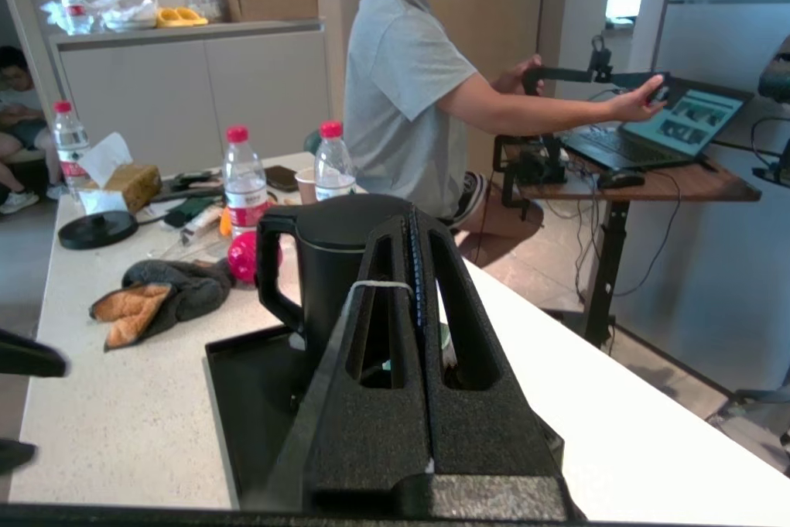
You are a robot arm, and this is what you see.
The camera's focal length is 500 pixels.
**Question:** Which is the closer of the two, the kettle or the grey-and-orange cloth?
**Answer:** the kettle

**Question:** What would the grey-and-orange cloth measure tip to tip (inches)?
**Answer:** 7.6 inches

